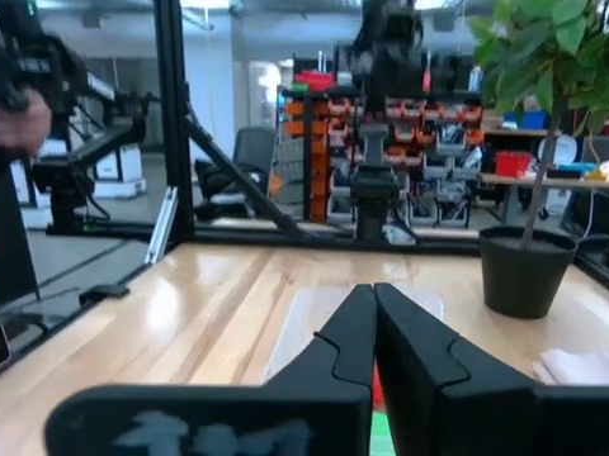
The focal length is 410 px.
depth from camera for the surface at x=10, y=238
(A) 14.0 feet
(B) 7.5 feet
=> B
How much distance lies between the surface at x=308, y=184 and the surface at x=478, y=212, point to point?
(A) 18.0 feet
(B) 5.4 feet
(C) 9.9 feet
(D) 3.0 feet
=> B
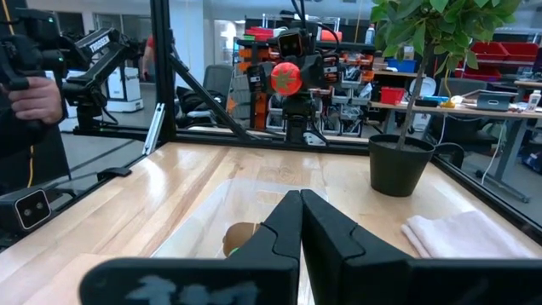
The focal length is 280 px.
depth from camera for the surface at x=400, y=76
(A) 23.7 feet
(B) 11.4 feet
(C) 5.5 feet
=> B
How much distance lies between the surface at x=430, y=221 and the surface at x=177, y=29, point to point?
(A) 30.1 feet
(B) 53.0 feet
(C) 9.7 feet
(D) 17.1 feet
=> D
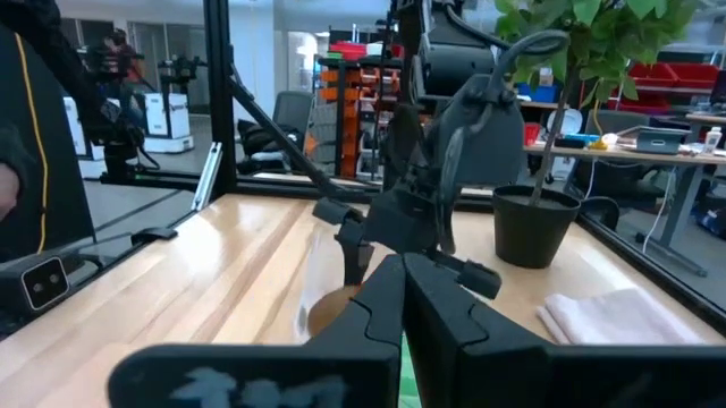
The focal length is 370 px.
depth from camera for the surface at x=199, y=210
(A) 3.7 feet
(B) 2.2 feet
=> B
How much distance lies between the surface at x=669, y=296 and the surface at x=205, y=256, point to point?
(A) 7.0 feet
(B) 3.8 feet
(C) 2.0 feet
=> C
